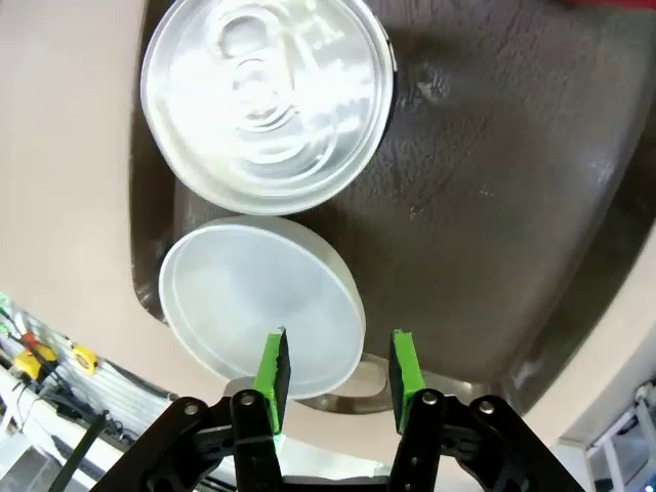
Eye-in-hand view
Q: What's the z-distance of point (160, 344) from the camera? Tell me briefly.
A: Relative to the camera, point (160, 344) sits at a depth of 30.0 cm.
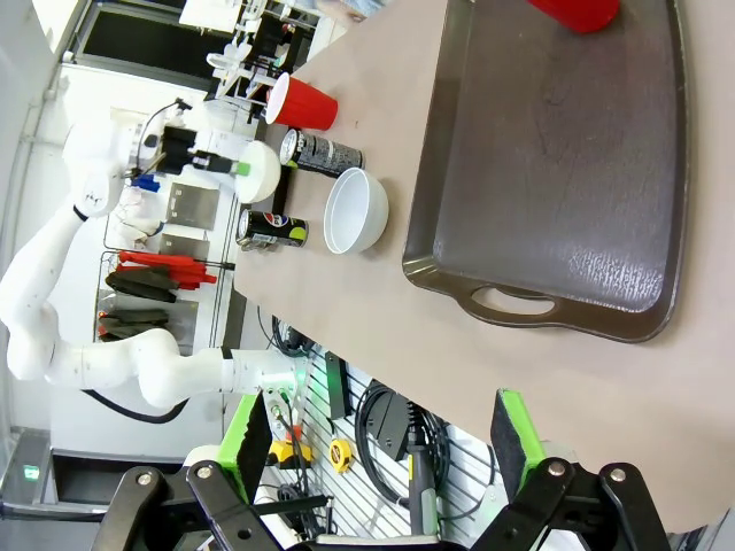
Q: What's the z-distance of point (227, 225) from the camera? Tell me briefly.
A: Relative to the camera, point (227, 225) sits at a depth of 401.6 cm.
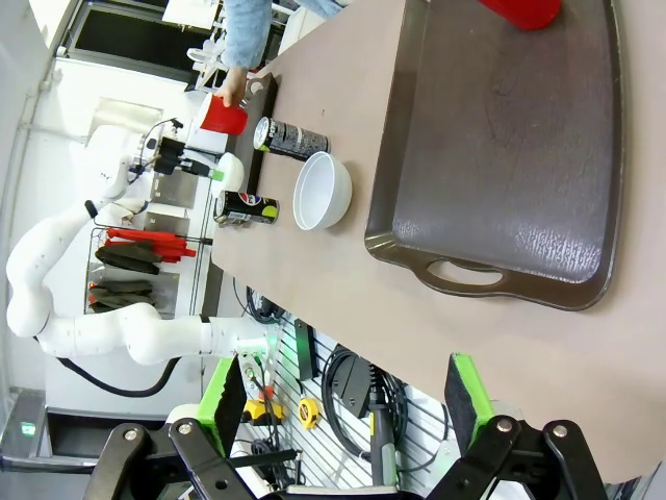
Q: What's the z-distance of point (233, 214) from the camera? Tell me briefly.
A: Relative to the camera, point (233, 214) sits at a depth of 69.2 cm.
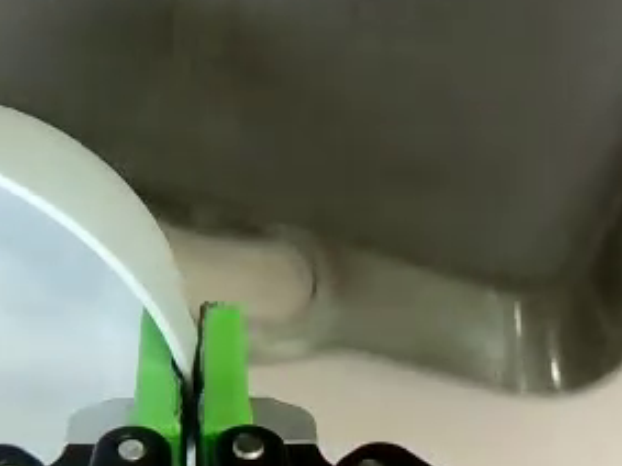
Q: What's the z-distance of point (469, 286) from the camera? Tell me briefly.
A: Relative to the camera, point (469, 286) sits at a depth of 25.6 cm.
